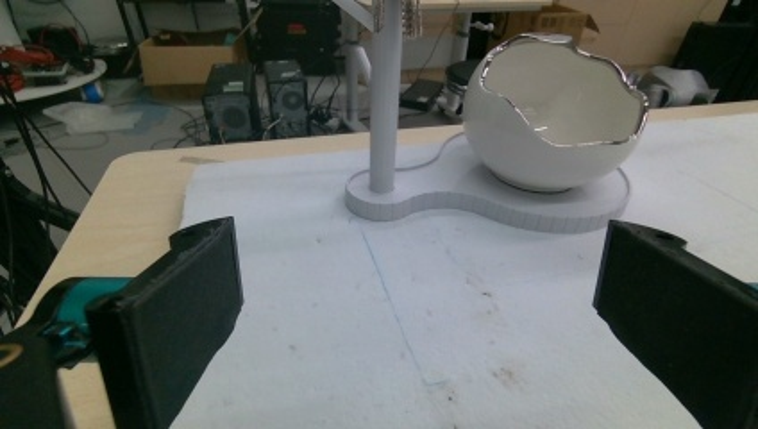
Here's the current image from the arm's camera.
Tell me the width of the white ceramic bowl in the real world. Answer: 13.1 cm.
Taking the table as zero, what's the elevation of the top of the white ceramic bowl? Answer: 11.4 cm.
